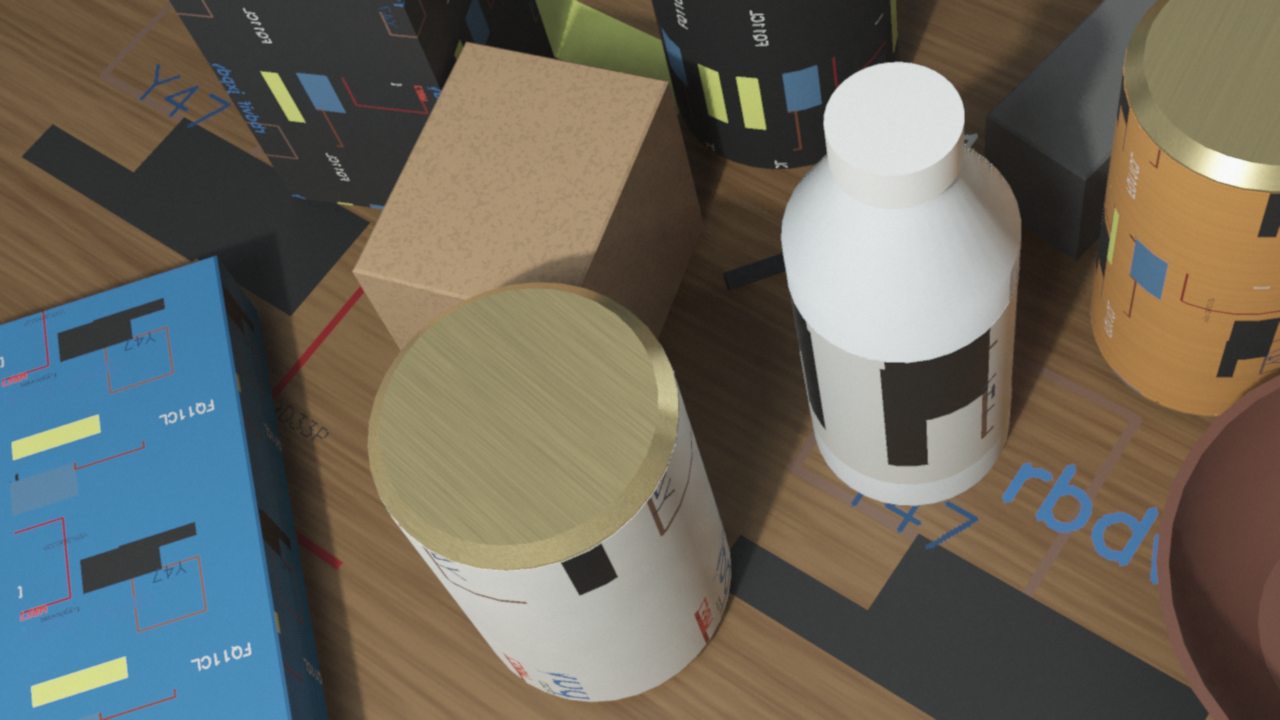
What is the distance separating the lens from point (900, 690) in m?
0.45

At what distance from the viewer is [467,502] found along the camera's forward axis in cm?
37.4

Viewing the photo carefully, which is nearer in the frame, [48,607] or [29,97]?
[48,607]

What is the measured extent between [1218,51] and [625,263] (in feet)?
0.55

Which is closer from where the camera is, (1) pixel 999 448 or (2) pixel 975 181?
(2) pixel 975 181

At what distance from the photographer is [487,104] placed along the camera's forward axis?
0.47 metres

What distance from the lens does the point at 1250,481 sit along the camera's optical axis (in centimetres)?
43.9

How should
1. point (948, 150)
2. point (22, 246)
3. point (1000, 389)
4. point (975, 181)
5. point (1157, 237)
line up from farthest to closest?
point (22, 246) → point (1000, 389) → point (1157, 237) → point (975, 181) → point (948, 150)

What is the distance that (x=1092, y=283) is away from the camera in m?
0.50

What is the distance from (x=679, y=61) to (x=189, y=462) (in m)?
0.19

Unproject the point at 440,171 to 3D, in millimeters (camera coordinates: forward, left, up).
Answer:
(462, 55, 52)

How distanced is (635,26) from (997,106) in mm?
147

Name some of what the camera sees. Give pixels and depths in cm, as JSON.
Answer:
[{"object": "box", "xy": [536, 192], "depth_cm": 45.4}]

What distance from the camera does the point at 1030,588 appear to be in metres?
0.46

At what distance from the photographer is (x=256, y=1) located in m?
0.46

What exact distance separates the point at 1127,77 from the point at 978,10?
0.17m

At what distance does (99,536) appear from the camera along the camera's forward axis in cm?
47.2

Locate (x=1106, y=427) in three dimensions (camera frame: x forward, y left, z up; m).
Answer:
(0.475, -0.133, -0.019)
